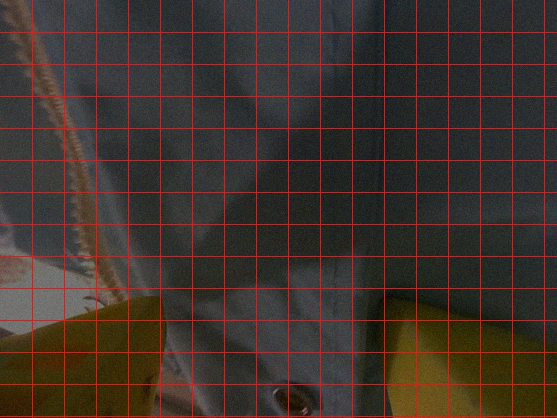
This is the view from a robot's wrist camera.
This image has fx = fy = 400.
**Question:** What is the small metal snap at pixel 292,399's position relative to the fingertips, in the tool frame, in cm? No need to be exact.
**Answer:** 1 centimetre right, 3 centimetres down, 0 centimetres back

